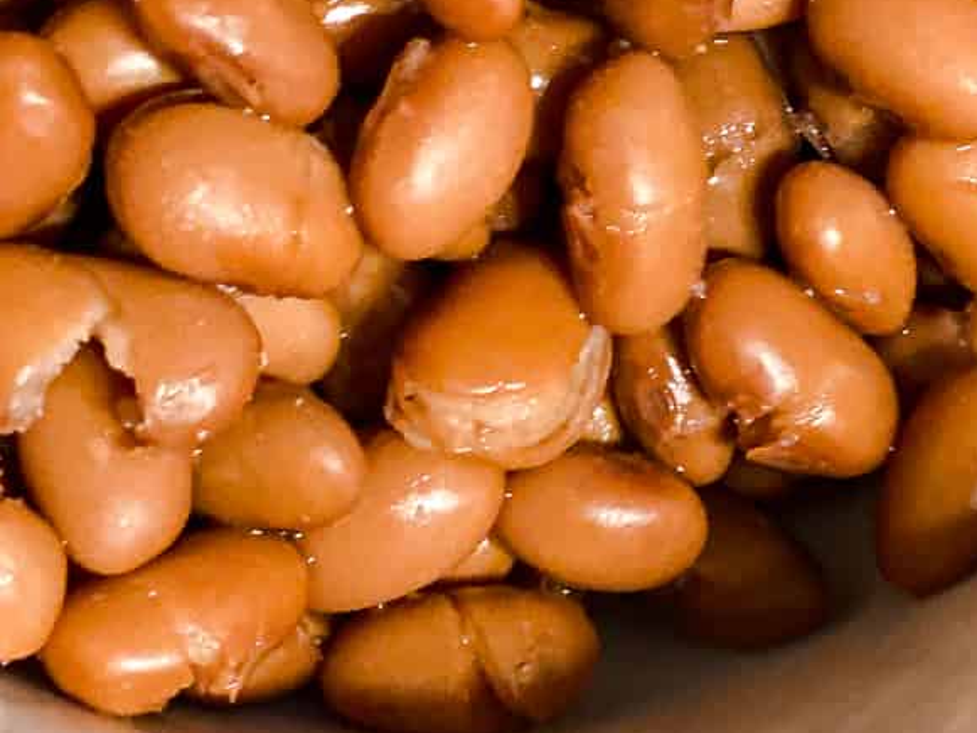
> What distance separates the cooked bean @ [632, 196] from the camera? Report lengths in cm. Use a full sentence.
Measured from the camera, the cooked bean @ [632, 196] is 21.6 cm away.
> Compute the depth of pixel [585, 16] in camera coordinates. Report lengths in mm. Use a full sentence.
In this image, the depth of pixel [585, 16] is roughly 225 mm.
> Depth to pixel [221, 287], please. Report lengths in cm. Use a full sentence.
From where the picture was taken, pixel [221, 287] is about 21.5 cm away.
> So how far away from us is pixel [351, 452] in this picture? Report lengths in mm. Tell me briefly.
Pixel [351, 452] lies at roughly 219 mm from the camera.
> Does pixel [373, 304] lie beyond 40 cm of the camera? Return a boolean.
False
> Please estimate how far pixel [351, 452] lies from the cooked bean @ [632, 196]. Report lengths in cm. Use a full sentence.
The distance from pixel [351, 452] to the cooked bean @ [632, 196] is 2.2 cm.
